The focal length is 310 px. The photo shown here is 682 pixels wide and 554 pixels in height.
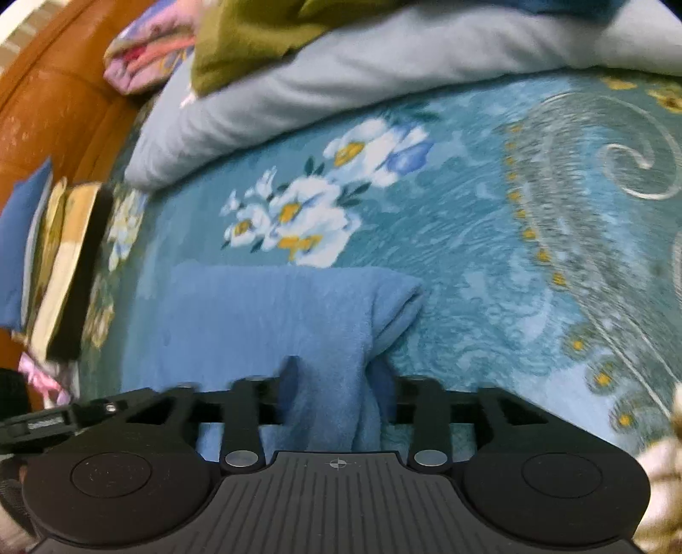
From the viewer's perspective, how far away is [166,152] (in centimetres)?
37.2

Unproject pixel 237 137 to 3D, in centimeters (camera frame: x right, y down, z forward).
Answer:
(-11.9, -18.3, 33.4)

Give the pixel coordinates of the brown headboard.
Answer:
[56, 98]

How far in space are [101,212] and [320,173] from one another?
2.196ft

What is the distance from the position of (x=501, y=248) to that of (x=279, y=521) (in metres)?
0.190

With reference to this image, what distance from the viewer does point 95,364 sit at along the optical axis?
1.582 feet

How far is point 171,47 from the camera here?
628mm

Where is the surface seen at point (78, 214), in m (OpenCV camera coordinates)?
(-0.585, -0.173, 0.527)

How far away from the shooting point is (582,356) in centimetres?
13.7

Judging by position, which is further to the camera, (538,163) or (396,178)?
(396,178)

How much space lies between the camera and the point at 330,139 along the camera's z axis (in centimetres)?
29.0

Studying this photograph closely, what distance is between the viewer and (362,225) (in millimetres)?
241

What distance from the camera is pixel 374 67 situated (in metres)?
0.232

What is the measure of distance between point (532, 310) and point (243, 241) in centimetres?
26.7

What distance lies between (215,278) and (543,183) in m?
0.238

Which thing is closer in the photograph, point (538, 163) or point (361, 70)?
point (538, 163)

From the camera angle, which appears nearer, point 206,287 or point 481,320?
point 481,320

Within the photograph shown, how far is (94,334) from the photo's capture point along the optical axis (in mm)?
517
